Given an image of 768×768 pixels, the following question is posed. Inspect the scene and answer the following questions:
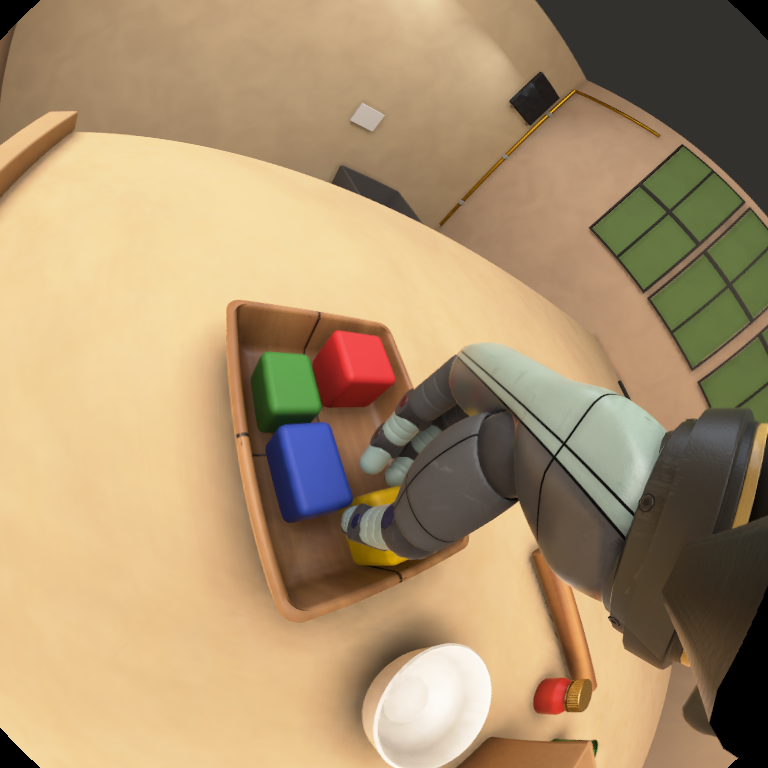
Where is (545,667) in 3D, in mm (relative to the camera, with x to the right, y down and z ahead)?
(201, 352, 232)

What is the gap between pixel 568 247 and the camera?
2318mm

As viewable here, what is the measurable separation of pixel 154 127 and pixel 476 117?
115.15 inches

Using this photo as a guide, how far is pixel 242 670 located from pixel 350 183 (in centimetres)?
282.5

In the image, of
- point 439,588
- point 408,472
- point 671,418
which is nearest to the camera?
point 408,472

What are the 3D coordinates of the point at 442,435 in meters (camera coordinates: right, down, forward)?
(0.020, 0.017, 0.103)

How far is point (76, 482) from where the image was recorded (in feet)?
0.389

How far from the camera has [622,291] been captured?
1.973 metres

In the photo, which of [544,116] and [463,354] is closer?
[463,354]

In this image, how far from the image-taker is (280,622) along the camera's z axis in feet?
0.502

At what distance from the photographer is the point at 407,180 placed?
2.776m

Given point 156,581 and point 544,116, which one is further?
point 544,116

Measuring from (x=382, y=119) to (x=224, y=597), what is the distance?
315.3 cm

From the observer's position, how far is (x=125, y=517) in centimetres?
13.1

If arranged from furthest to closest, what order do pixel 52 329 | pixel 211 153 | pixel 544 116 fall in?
pixel 544 116 > pixel 211 153 > pixel 52 329

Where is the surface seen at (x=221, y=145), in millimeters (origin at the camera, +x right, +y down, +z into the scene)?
(-1352, -1984, 1794)

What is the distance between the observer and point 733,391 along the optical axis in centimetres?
123.5

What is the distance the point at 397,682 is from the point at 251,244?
1.509 ft

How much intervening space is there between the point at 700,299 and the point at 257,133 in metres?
3.785

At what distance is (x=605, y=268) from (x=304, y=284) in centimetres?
278.4

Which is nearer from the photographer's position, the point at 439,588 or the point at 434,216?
the point at 439,588

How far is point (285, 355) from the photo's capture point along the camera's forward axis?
214 millimetres

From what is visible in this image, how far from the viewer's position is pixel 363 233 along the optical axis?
51.2cm
